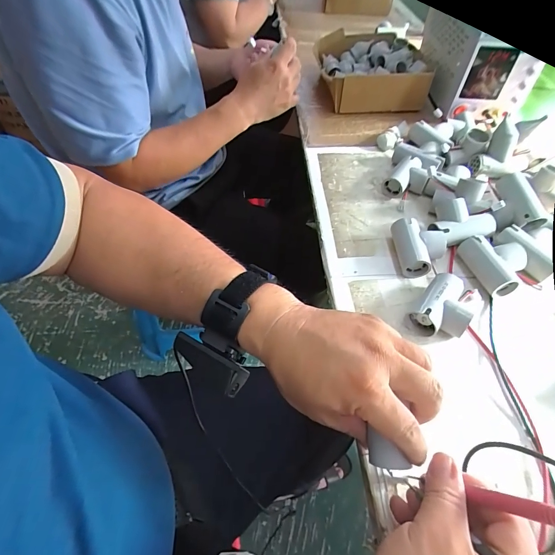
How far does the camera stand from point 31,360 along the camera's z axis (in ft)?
0.689

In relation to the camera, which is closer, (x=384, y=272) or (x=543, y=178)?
(x=384, y=272)

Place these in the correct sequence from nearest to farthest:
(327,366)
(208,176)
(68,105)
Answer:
(327,366) → (68,105) → (208,176)

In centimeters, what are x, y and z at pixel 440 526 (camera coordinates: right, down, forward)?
(9.6, 14.6, 19.8)

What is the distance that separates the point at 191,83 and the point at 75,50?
0.861ft

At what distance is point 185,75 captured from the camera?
0.631 meters

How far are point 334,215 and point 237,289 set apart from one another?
0.257 metres

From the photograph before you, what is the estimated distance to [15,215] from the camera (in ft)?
0.746

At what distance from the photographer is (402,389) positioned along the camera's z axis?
0.240 m

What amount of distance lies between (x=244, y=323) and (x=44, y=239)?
0.162 metres

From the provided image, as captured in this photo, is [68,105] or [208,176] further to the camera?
[208,176]

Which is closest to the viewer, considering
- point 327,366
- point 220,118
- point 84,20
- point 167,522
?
point 327,366

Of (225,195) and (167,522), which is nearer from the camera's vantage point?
(167,522)

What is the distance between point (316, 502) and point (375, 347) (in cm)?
86.0

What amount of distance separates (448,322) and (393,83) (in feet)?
1.653

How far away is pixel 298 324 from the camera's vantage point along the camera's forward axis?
0.858 feet

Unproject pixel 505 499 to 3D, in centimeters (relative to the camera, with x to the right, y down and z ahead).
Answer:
(14.0, 13.6, 20.7)

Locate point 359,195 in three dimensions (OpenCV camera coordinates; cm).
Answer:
(12.6, -12.6, 51.7)

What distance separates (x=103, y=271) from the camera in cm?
28.9

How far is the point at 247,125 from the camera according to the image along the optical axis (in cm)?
57.0

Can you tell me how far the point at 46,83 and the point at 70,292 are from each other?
100.8cm

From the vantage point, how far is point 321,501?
2.946 feet

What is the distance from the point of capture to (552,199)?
1.575ft
